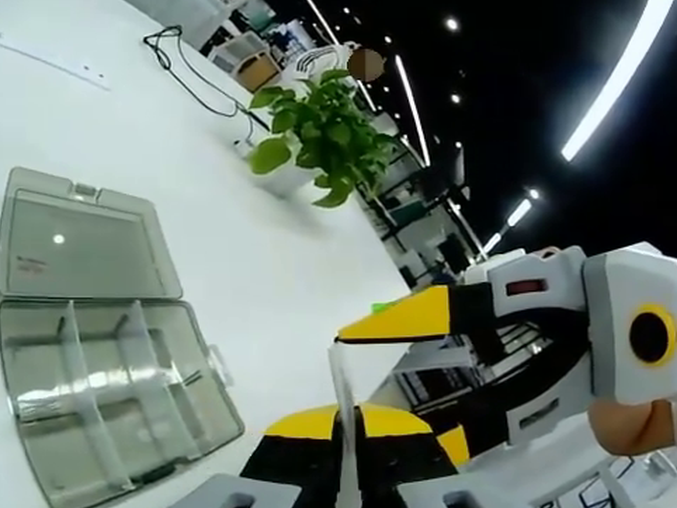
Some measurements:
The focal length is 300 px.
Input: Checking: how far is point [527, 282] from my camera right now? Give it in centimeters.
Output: 11.5 cm
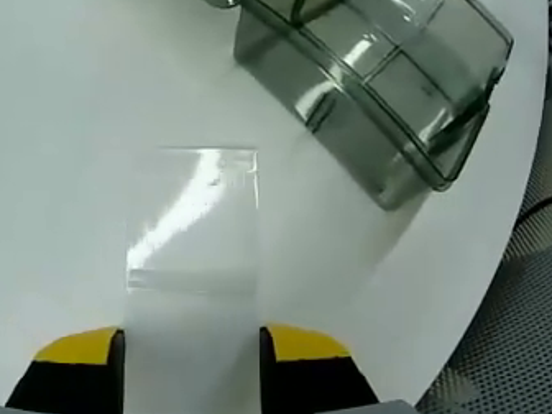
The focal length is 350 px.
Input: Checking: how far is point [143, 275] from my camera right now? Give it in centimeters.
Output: 12.5 cm
